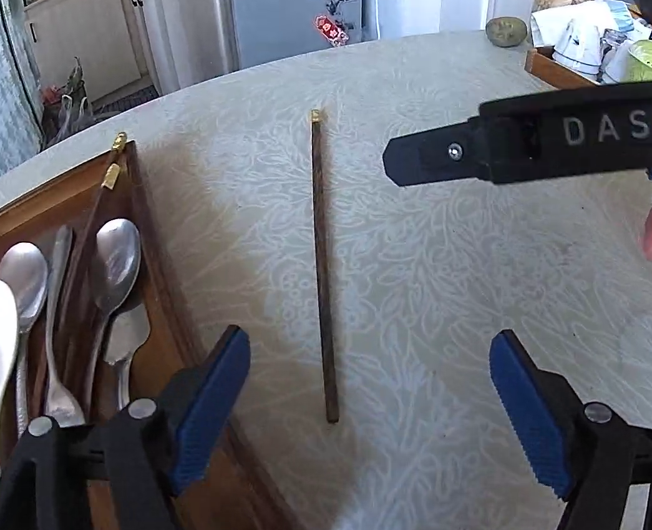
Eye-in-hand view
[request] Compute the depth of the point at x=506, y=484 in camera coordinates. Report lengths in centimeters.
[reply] 12.1cm
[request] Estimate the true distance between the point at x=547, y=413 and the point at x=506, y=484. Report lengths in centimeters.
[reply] 7.6cm
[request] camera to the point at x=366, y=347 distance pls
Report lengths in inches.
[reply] 6.7in
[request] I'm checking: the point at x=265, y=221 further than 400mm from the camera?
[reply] no
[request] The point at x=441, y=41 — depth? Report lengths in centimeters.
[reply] 43.1cm
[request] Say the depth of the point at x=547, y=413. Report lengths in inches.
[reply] 2.8in
